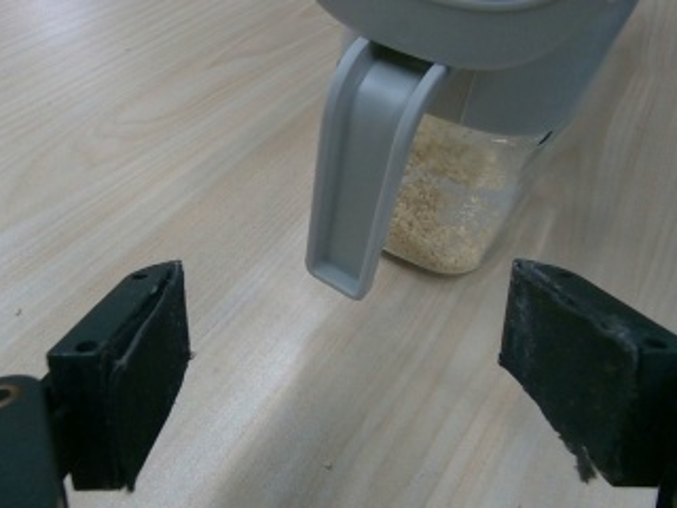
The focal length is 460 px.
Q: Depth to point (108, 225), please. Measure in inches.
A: 7.2 inches
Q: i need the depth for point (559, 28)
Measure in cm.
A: 8.6 centimetres
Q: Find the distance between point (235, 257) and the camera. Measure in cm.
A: 17.9 centimetres
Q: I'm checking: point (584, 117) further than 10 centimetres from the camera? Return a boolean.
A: true
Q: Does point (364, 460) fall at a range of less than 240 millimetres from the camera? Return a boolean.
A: true
